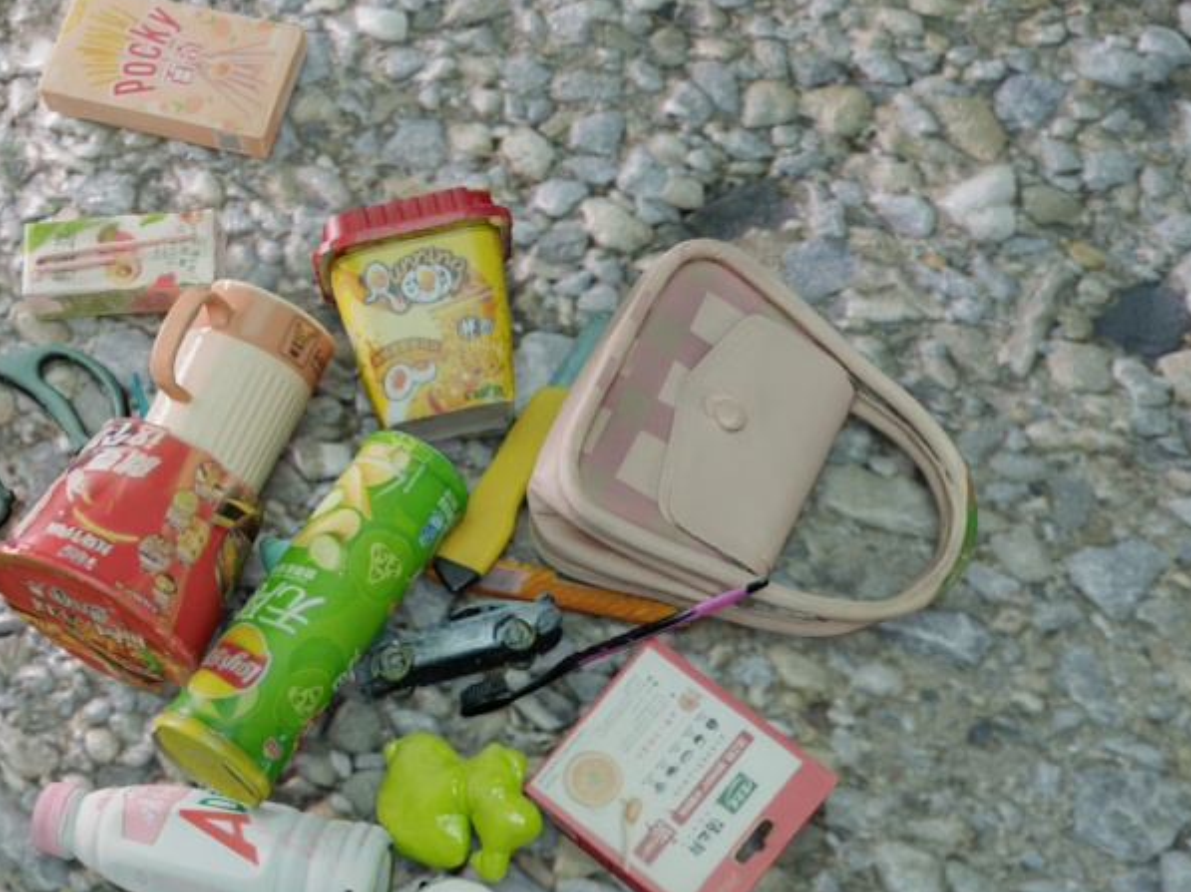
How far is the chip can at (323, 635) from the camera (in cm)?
99.5
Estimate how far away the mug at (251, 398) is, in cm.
105.9
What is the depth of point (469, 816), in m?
0.973
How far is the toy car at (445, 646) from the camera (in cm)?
102.2
